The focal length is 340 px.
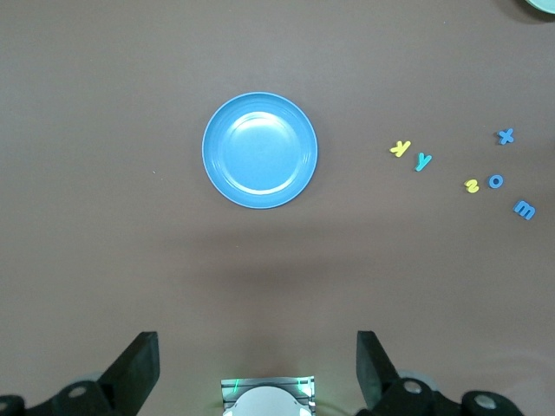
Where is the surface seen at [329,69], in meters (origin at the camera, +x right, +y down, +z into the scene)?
(0.083, -0.242, 0.571)

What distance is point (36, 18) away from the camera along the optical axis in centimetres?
55.0

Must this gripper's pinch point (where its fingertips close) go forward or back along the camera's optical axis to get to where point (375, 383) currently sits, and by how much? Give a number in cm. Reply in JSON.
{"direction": "back", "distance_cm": 4.3}

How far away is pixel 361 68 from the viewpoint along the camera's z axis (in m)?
0.571

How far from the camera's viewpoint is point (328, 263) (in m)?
0.643

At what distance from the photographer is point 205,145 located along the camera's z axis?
0.574 metres

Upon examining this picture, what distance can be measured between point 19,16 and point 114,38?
15.3 centimetres

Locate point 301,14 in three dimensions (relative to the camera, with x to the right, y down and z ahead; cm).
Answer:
(3.5, -32.7, 55.2)

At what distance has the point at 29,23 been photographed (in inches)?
21.73

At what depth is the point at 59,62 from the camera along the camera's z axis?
565mm

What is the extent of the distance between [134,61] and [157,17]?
8.1 centimetres

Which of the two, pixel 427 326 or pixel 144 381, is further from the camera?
pixel 427 326

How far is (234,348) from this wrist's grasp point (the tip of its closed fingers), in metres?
0.566

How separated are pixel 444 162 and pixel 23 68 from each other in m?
0.750

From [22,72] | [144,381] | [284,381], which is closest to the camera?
[144,381]

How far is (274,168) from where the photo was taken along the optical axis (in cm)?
59.7

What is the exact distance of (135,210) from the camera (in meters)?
0.619

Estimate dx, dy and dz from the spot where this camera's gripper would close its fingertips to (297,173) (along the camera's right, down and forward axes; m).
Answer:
(0.042, -0.129, 0.431)

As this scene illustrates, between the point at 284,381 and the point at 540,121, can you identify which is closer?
the point at 540,121

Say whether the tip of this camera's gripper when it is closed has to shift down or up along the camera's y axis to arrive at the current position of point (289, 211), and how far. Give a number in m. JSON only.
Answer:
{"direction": "up", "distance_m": 0.064}

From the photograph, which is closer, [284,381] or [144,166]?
[144,166]

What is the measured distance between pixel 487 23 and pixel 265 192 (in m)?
0.469

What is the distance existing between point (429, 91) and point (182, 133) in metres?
0.437

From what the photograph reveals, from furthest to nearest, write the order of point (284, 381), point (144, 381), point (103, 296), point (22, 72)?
point (284, 381) > point (103, 296) > point (22, 72) > point (144, 381)

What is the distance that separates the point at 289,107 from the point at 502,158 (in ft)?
1.305

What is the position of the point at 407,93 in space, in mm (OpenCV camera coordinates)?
(220, -206, 579)

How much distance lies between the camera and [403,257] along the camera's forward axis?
64.2cm
